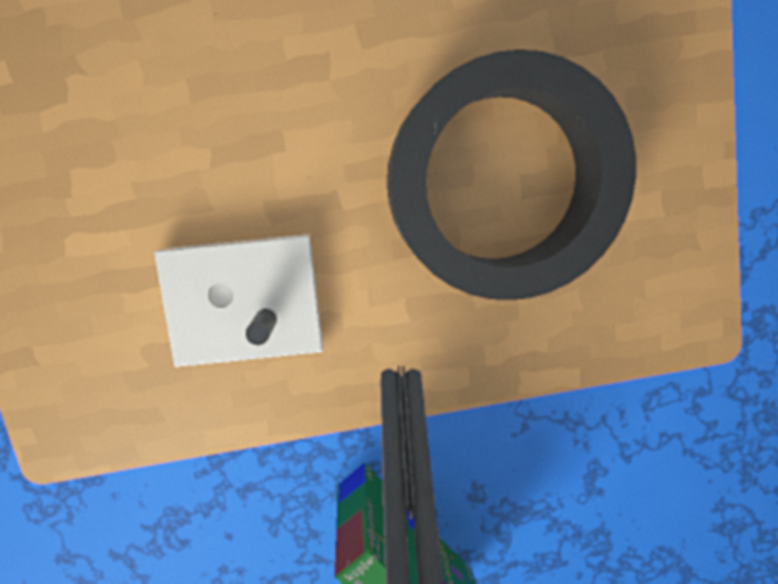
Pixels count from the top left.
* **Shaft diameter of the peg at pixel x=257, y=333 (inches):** 0.4
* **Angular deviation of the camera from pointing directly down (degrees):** 15
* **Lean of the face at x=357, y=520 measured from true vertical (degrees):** 0
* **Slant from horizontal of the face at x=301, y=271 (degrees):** 1
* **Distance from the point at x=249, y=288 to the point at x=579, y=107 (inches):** 6.5
